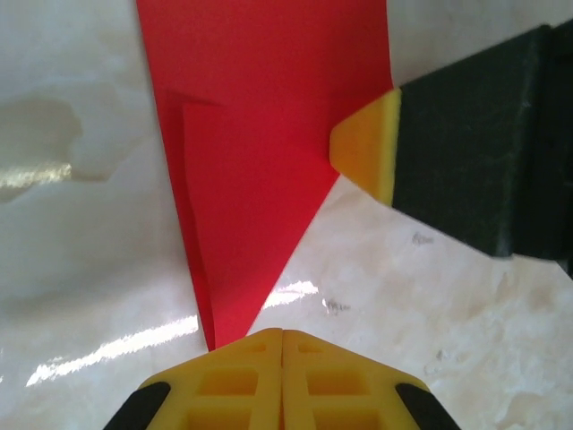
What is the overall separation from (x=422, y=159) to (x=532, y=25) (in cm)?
14.2

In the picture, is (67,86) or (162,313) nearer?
(67,86)

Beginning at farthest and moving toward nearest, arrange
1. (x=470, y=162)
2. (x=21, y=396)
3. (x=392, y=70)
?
1. (x=392, y=70)
2. (x=21, y=396)
3. (x=470, y=162)

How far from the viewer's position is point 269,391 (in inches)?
2.45

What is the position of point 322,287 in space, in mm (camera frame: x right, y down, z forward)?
(18, 29, 150)

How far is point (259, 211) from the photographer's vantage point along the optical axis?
0.431 feet

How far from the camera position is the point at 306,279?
146 millimetres

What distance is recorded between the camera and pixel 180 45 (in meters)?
0.111

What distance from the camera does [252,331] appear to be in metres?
0.140

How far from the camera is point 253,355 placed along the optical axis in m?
0.075

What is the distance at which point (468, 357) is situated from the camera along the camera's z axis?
0.201m

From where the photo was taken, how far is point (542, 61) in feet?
0.271

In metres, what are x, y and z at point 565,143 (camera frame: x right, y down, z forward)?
(0.067, -0.017, 0.081)

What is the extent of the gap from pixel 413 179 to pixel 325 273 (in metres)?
0.065

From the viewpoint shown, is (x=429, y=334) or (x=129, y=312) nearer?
(x=129, y=312)

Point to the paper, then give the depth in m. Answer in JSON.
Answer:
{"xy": [260, 134], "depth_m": 0.127}

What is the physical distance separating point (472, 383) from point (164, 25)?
9.40 inches

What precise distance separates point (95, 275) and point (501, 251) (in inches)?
4.74
